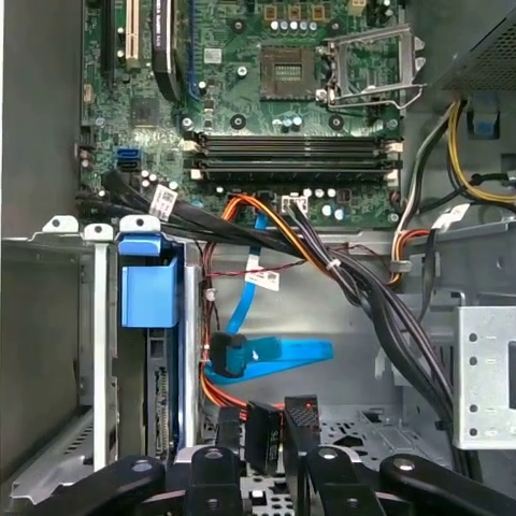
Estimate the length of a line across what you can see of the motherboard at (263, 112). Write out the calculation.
True size ~ 24.4 cm
Endpoints: (82, 111), (400, 114)
Apparent size = sqrt((400 - 82)**2 + (114 - 111)**2) = 318 px
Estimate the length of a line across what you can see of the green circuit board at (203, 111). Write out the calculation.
True size ~ 24.3 cm
Endpoints: (82, 110), (399, 115)
Apparent size = sqrt((399 - 82)**2 + (115 - 110)**2) = 317 px
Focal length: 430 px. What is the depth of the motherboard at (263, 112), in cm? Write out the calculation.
Depth = focal length * true size / apparent size = 430 * 24.4 / 318 = 33.0 cm
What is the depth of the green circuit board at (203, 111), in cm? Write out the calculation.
Depth = focal length * true size / apparent size = 430 * 24.3 / 317 = 33.0 cm
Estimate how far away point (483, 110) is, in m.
0.334
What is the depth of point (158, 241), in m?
0.185
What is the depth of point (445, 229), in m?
0.253
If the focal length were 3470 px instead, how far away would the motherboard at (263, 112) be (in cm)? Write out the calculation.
Depth = focal length * true size / apparent size = 3470 * 24.4 / 318 = 266.3 cm
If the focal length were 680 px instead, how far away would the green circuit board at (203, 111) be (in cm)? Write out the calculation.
Depth = focal length * true size / apparent size = 680 * 24.3 / 317 = 52.1 cm
